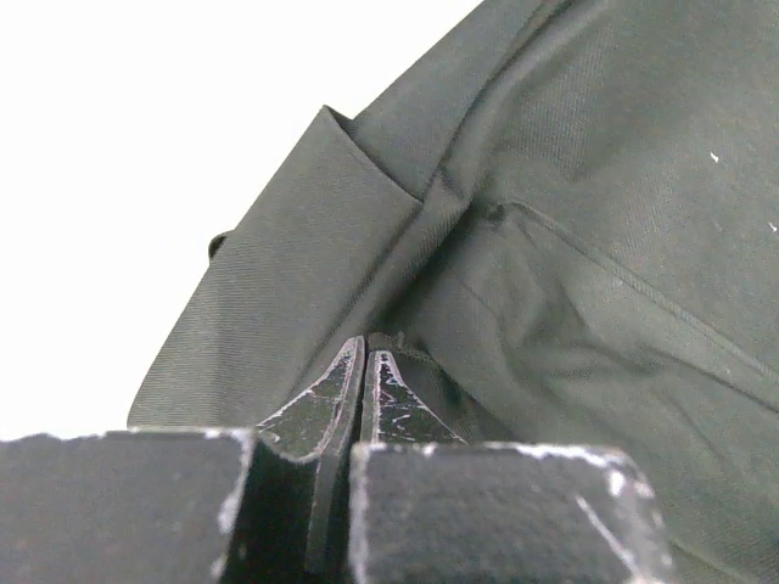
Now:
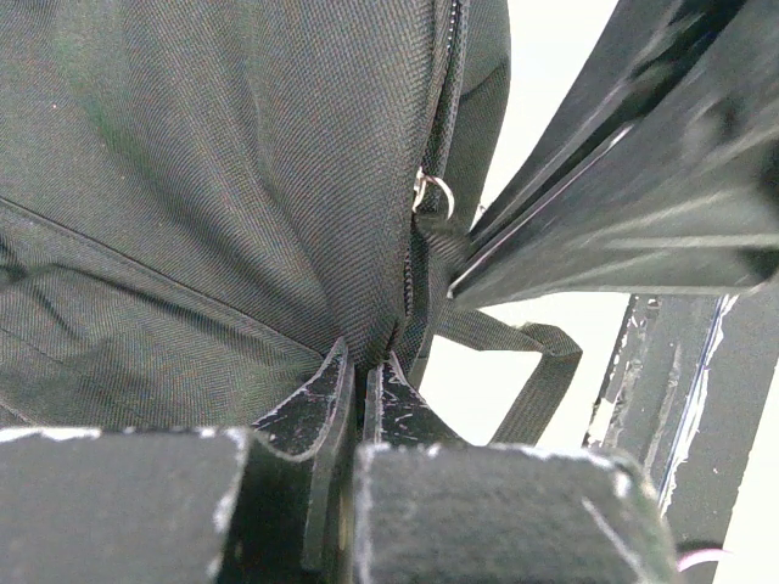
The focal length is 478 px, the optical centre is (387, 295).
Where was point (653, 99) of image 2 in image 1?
out of view
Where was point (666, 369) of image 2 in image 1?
out of view
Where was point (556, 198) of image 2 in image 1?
out of view
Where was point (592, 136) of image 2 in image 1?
out of view
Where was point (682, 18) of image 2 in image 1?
out of view
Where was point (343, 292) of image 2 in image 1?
out of view
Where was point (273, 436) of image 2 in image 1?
on the gripper
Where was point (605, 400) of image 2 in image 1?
out of view
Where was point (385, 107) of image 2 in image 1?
out of view
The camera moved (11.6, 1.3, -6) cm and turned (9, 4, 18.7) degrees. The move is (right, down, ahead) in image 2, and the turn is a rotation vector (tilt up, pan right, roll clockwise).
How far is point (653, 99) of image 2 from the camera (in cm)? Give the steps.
Match in image 1: out of view, so can't triangulate
Depth by eye ≈ 9.7 cm
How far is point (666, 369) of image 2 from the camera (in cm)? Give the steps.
Match in image 1: out of view, so can't triangulate
Depth by eye ≈ 32.8 cm
